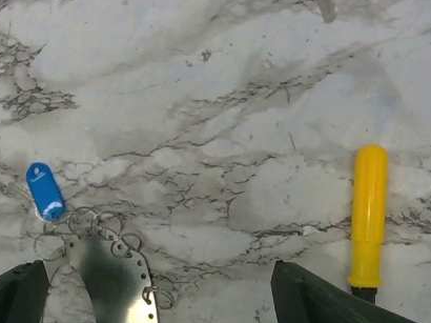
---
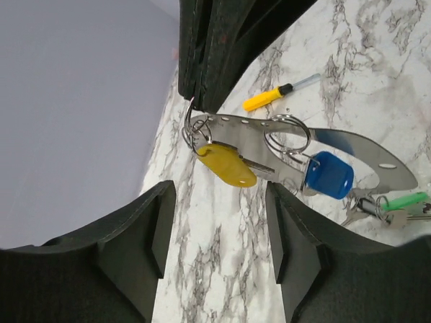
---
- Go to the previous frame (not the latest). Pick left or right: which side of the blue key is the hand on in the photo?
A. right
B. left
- A
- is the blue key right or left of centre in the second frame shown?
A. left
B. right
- B
